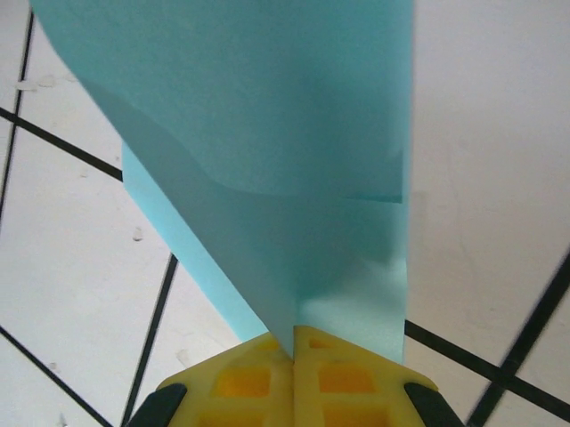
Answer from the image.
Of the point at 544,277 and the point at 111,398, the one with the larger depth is the point at 111,398.
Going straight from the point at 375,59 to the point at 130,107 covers eight centimetres.
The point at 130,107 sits twelve centimetres from the camera.
